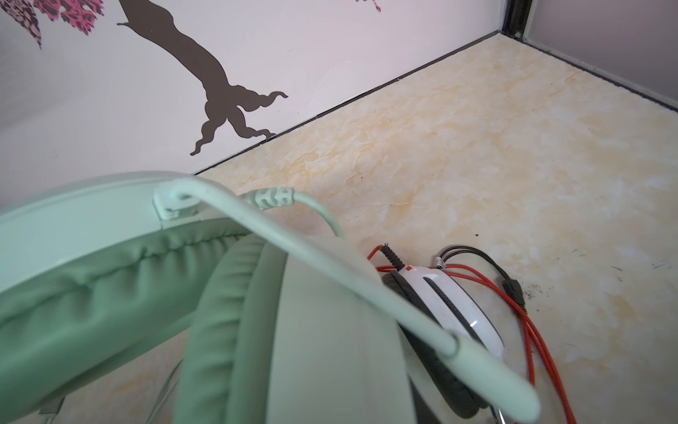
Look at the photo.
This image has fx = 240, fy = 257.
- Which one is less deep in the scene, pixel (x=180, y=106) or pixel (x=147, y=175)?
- pixel (x=147, y=175)
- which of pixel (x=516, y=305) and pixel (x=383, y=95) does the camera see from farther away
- pixel (x=383, y=95)
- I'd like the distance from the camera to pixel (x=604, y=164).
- roughly 26.8 cm
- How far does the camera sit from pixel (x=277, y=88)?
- roughly 49.8 cm
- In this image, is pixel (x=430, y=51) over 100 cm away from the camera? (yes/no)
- no
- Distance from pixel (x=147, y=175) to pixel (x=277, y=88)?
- roughly 46.0 cm
